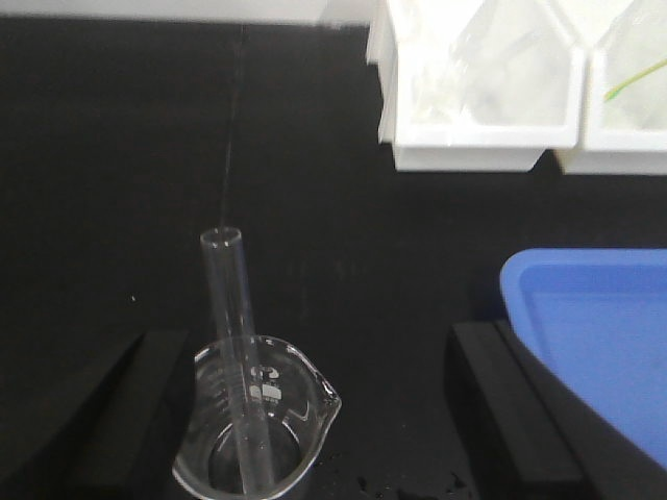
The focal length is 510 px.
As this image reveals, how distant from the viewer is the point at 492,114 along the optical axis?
516 mm

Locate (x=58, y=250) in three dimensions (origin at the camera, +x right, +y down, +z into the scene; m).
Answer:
(-0.208, 0.018, 0.414)

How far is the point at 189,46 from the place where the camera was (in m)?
0.599

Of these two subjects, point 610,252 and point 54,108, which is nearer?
point 610,252

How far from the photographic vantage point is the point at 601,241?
442 millimetres

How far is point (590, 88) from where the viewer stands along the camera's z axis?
42.4cm

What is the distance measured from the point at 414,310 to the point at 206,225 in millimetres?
185

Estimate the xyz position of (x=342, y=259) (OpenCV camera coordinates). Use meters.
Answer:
(0.019, 0.026, 0.420)

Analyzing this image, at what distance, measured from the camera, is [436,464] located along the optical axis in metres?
0.326

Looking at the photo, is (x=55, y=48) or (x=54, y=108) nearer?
(x=54, y=108)

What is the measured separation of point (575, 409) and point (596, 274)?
353 millimetres

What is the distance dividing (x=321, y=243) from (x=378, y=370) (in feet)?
0.385

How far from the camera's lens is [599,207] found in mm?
466

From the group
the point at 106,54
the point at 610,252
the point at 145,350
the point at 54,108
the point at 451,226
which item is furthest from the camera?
the point at 106,54

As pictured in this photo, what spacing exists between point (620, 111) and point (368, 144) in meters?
0.271

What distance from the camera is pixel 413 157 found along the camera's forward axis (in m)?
0.469

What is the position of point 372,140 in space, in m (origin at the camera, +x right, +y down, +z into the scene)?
(0.053, -0.088, 0.512)

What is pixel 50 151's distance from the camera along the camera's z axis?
0.484m

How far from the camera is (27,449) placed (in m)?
0.069

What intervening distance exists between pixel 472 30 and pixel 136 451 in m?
0.586

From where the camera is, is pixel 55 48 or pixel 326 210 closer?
pixel 326 210

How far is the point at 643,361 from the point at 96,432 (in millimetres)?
399

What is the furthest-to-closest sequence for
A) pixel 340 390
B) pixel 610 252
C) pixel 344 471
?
pixel 610 252, pixel 340 390, pixel 344 471
